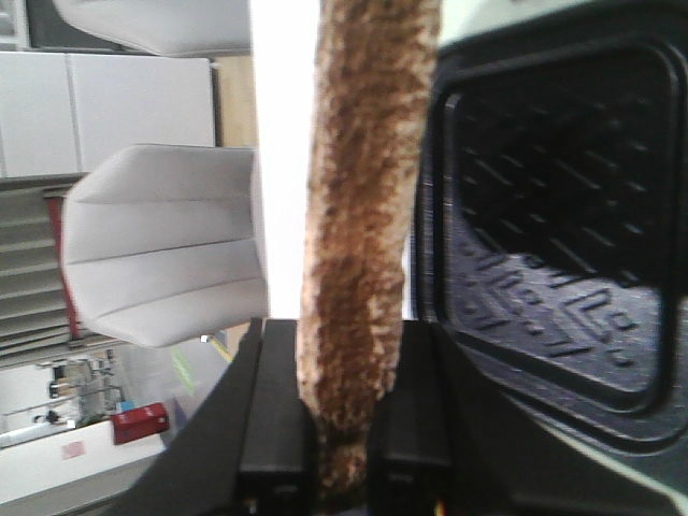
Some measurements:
The camera is separated from pixel x=532, y=287 by 189 millimeters.
Judging by eye, pixel x=631, y=346 is 156 millimeters from the camera.
Relative to the camera, pixel x=332, y=77 sits at a depth of 75 millimeters.
Going straight from pixel x=416, y=432 to pixel x=271, y=81 covers 429 millimeters.
